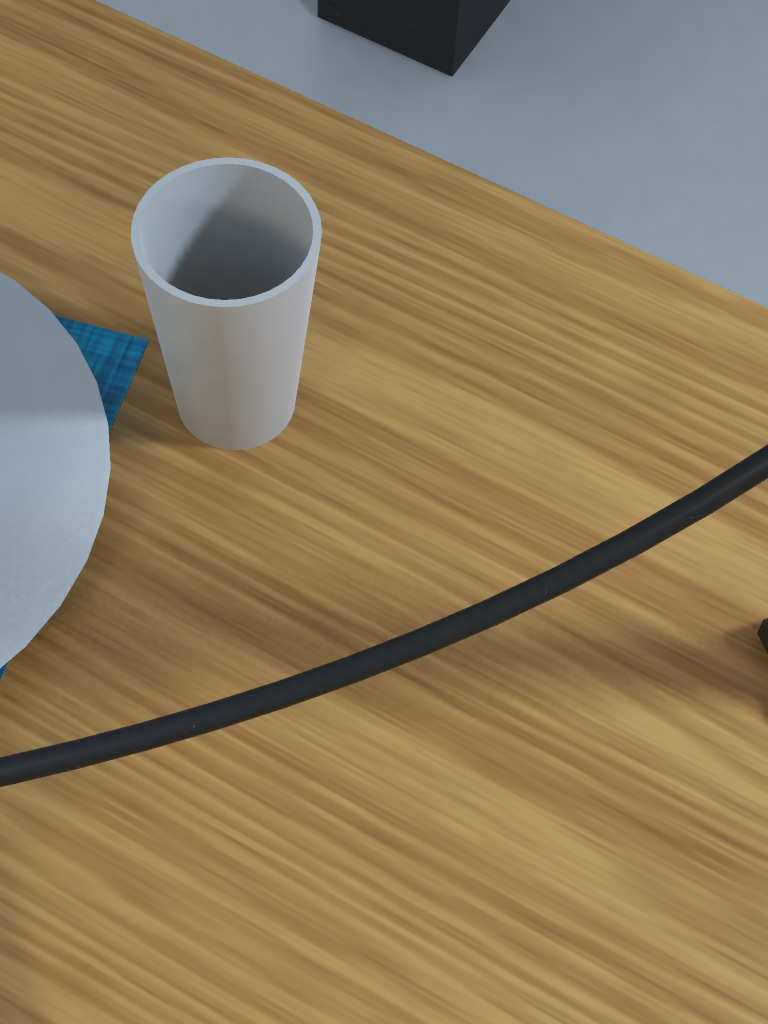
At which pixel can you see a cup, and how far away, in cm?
[229, 256], 71.5 cm

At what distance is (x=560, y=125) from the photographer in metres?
1.853

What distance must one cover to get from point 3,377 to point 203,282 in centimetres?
8.8

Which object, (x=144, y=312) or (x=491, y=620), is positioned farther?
(x=144, y=312)

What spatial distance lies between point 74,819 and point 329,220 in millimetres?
280

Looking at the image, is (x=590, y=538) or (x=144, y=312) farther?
(x=144, y=312)

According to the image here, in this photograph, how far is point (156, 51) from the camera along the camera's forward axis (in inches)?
33.28

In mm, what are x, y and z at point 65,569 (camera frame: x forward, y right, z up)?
(691, -115, -21)

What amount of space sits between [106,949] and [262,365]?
0.210 m

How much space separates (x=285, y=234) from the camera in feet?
2.277

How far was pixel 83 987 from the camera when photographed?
631 millimetres

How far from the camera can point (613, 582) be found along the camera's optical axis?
71.6cm

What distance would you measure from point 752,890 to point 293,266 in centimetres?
27.5

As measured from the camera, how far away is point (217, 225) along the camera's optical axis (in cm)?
70.1

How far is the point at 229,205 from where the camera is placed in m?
0.694

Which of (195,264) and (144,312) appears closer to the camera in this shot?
(195,264)

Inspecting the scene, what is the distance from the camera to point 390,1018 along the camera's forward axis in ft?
2.065

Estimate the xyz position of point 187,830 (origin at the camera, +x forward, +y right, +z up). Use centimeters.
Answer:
(66.0, -6.8, -11.0)
